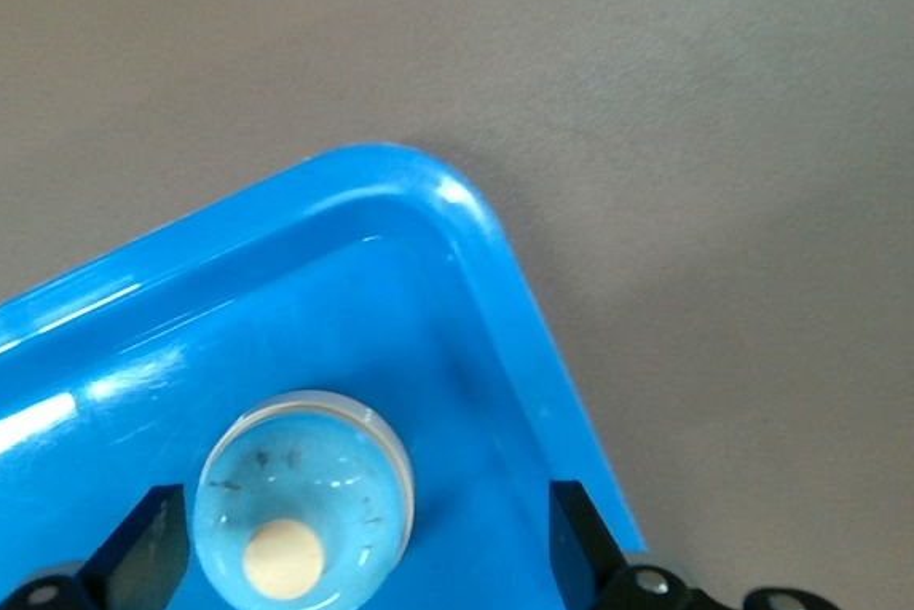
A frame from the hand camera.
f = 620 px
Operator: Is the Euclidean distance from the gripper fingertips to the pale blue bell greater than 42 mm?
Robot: No.
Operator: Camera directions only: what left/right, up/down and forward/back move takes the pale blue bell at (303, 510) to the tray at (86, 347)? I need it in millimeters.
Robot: 67 mm to the left, 38 mm up, 23 mm forward.
